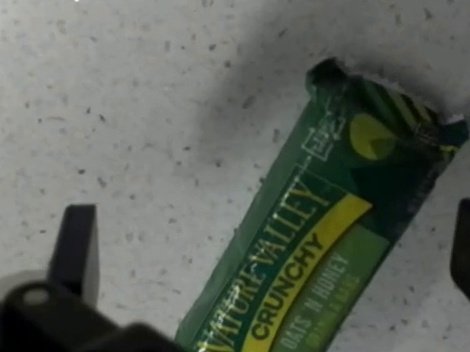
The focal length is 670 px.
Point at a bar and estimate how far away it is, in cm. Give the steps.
Pixel: (309, 232)
Endpoints: (253, 199), (380, 263)
Apparent size = sqrt((380 - 253)^2 + (263 - 199)^2) = 142 px
Physical size: about 4.0 cm
Distance from the camera = focal length * physical size / apparent size = 670 * 4.0 / 142 = 18.9 cm
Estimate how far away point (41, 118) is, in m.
0.21
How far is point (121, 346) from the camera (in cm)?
9.5
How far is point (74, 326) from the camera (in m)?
0.11
